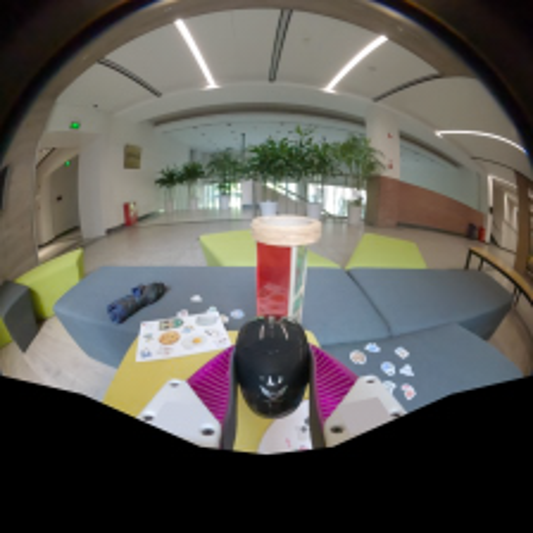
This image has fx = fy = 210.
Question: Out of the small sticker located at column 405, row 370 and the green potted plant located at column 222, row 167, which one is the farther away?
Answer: The green potted plant.

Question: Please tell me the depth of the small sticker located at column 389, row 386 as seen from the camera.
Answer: Around 0.320 m.

